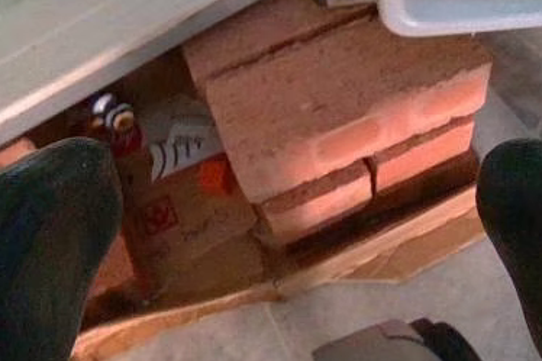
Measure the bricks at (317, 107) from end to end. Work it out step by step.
Real size ≈ 19.0 cm
Opposite edges: (225, 145), (477, 42)
Size in the image = √((477 − 225)² + (145 − 42)²) = 272 px
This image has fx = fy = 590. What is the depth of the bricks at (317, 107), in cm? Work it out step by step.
Distance = focal length × real size / size in the image = 590 × 19.0 / 272 = 41.2 cm
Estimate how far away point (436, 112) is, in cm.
42.9
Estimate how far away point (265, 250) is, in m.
0.529
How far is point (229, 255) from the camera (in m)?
0.556
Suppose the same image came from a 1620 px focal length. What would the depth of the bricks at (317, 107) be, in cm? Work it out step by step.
Distance = focal length × real size / size in the image = 1620 × 19.0 / 272 = 113.2 cm
